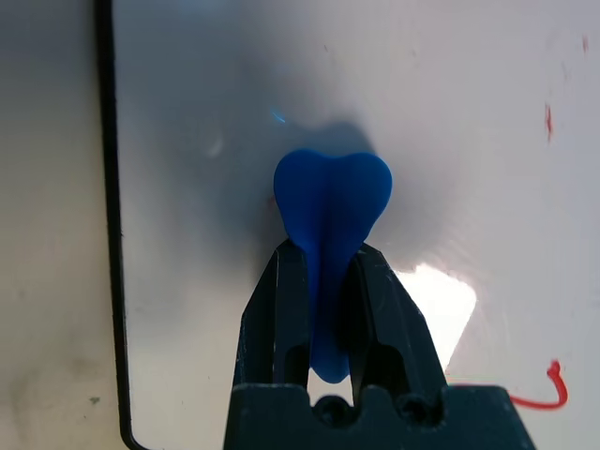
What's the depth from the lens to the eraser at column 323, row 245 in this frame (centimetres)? 11.1 cm.
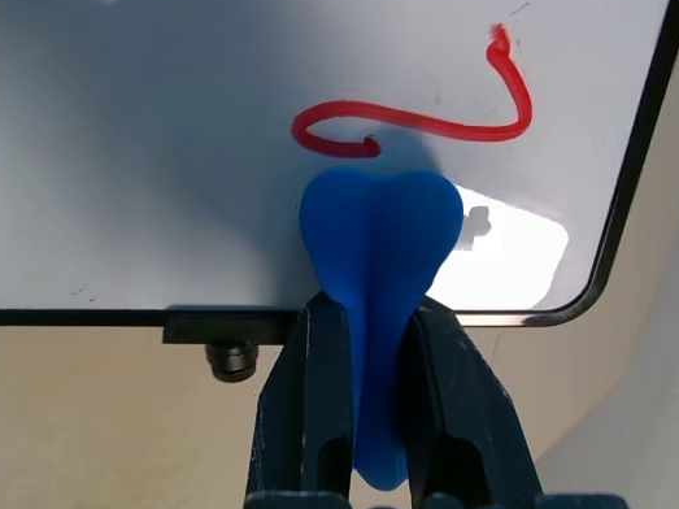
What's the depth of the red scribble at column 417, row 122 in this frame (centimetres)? 12.8 cm.
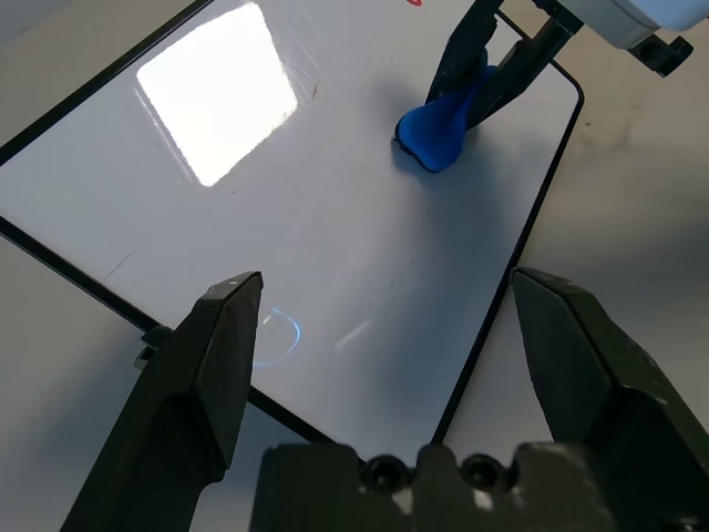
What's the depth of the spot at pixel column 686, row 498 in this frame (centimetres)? 6.5 cm.
